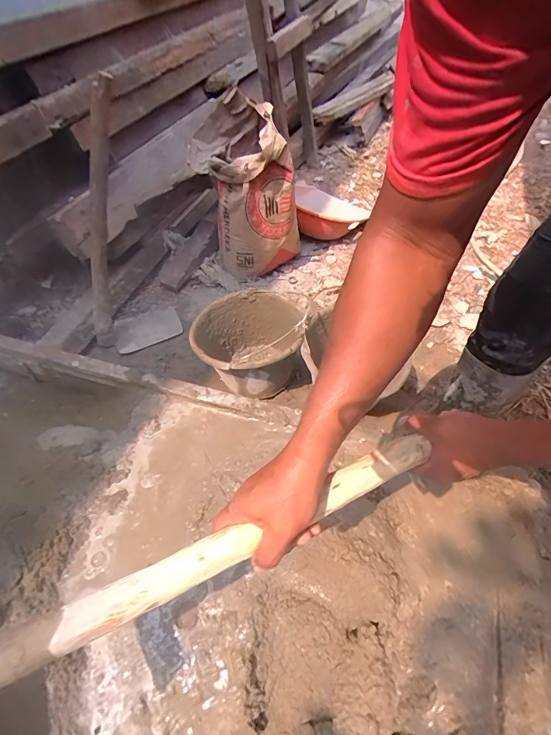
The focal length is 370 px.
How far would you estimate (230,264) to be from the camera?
136.4 cm

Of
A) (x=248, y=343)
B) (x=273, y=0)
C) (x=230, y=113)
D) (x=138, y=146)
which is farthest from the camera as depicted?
(x=273, y=0)

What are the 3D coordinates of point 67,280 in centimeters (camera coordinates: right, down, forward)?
(-80.5, -33.8, 142.1)

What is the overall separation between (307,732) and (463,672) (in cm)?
27.4

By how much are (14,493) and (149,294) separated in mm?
786

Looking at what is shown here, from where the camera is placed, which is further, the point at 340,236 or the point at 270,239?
the point at 340,236

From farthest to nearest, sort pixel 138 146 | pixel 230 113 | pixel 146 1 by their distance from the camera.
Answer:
1. pixel 146 1
2. pixel 138 146
3. pixel 230 113

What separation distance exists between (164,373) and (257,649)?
29.52 inches

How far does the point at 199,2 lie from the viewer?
6.216 ft

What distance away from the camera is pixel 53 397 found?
1.105 metres

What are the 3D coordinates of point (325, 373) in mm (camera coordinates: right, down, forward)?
(50, 6, 365)

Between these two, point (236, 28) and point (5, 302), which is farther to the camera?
point (236, 28)

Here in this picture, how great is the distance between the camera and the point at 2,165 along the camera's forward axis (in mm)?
1021

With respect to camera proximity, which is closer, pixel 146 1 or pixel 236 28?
pixel 146 1

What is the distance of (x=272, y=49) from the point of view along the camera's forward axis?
149.5 cm

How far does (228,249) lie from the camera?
1346mm

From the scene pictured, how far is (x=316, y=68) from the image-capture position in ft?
7.316

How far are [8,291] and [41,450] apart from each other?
693 mm

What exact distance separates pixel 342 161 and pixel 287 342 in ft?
5.446

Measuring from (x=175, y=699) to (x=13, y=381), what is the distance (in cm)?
99.7

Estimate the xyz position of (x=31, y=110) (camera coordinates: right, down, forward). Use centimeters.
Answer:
(-72.9, -76.5, 109.3)

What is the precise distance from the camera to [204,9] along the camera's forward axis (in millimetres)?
1893

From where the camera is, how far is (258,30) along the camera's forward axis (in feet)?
4.825
